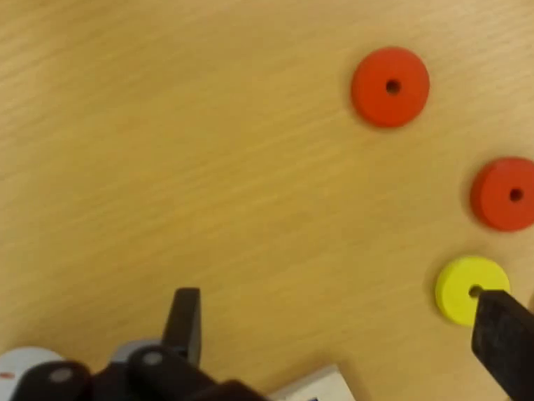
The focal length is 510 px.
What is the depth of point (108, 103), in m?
0.255
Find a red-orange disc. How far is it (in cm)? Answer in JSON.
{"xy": [391, 80], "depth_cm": 24.4}
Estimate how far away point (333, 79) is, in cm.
25.2
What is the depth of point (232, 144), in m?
0.259
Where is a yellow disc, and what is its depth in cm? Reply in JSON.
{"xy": [472, 274], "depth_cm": 26.5}
